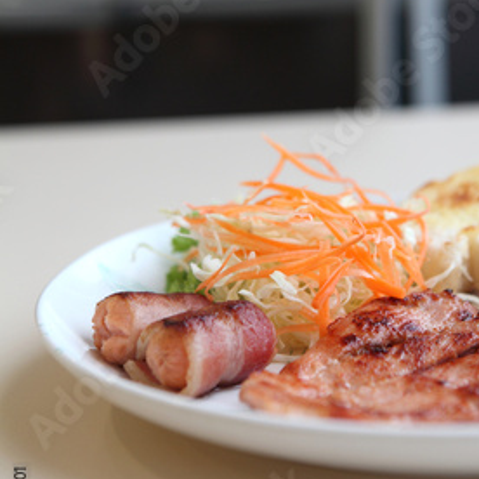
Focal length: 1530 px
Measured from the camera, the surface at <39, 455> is 462 mm away.
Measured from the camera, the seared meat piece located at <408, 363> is 455 mm away.
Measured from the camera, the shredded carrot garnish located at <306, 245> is 536 mm away.
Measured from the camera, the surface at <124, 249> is 570 mm away.
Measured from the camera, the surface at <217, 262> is 541 mm away.
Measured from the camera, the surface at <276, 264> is 536 mm away.
